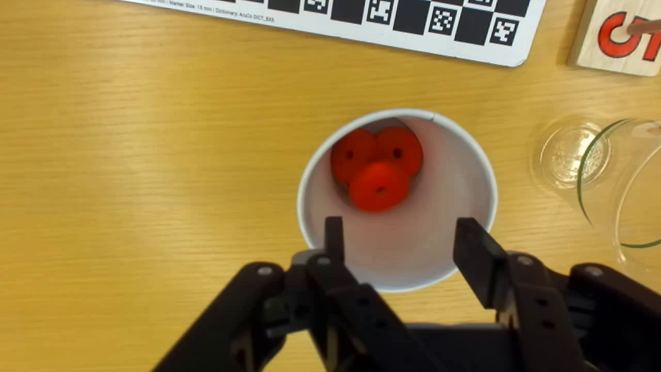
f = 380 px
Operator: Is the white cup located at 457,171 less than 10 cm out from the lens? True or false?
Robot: False.
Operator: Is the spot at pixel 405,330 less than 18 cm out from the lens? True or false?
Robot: True.
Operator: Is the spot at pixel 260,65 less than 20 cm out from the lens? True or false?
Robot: False.
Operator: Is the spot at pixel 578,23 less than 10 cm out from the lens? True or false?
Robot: False.
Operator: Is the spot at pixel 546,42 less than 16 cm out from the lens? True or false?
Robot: False.
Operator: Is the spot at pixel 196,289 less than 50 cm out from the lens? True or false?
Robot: True.
